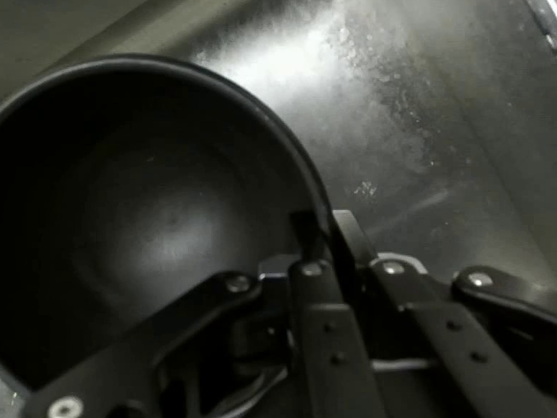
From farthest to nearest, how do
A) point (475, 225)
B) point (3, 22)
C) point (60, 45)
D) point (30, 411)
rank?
point (475, 225) > point (60, 45) > point (3, 22) > point (30, 411)

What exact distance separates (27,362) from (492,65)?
20.6 centimetres

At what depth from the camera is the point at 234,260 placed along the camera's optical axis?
21.4cm

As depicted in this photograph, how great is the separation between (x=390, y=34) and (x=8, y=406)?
0.979 feet

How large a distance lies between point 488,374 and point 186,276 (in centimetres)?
14.5

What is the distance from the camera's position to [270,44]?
275 millimetres

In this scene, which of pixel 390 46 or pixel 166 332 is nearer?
pixel 166 332

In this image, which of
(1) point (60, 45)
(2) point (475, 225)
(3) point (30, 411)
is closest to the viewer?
(3) point (30, 411)

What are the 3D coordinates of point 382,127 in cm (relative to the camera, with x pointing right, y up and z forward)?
(5.4, 4.2, 28.2)

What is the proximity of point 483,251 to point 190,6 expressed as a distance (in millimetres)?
197

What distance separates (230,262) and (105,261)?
5.1 centimetres

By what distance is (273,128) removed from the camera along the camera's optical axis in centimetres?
15.5

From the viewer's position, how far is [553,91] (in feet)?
0.62

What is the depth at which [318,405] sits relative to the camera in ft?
0.26

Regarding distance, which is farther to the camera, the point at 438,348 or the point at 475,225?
the point at 475,225

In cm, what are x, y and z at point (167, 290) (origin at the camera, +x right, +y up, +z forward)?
(-4.6, -3.4, 21.7)

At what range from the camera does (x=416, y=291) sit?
0.12 metres

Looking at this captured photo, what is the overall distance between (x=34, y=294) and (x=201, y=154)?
8.3 centimetres

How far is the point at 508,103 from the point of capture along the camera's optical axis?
0.22 m

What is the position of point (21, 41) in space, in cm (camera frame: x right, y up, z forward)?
(-10.9, 7.1, 21.4)

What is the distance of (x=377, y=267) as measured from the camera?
5.25 inches

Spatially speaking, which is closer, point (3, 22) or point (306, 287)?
point (306, 287)

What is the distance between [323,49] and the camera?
0.903 ft
